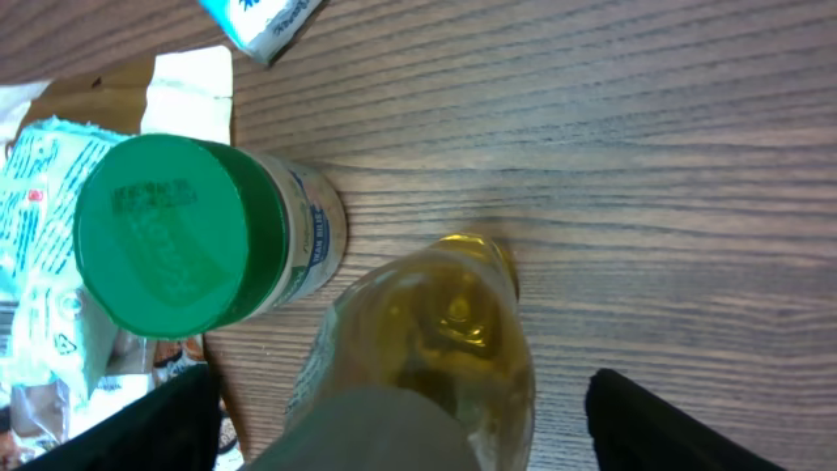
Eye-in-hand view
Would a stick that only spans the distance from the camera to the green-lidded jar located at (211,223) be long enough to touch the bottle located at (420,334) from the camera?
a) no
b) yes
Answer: b) yes
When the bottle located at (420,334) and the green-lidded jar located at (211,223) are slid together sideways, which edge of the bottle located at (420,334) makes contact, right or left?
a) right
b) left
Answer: b) left
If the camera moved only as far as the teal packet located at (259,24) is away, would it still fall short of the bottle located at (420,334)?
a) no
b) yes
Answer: a) no
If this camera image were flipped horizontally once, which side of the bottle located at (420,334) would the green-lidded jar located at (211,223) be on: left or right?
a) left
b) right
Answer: b) right
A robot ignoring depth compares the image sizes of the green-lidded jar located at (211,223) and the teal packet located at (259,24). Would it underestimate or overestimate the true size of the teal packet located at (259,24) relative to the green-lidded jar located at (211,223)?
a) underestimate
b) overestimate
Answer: a) underestimate
